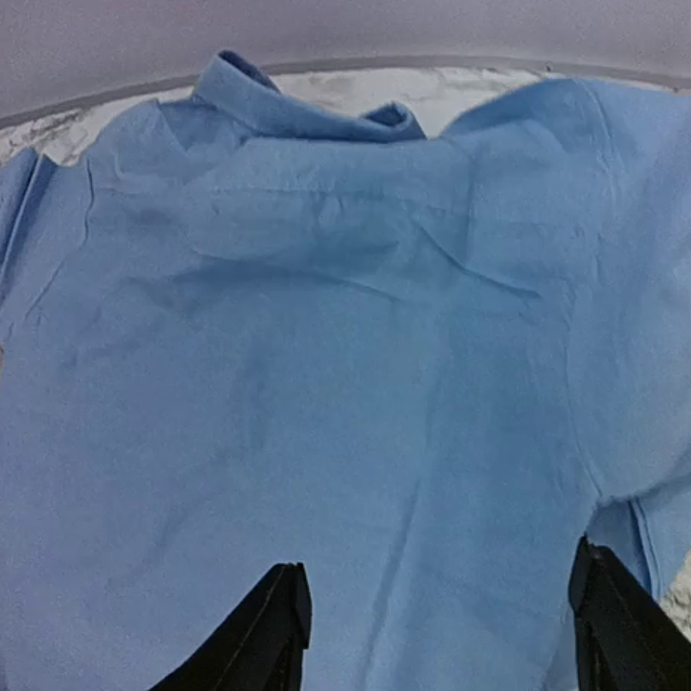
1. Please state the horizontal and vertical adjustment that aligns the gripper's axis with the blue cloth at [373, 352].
left 2.8cm and down 5.0cm
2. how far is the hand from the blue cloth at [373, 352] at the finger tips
20.1cm
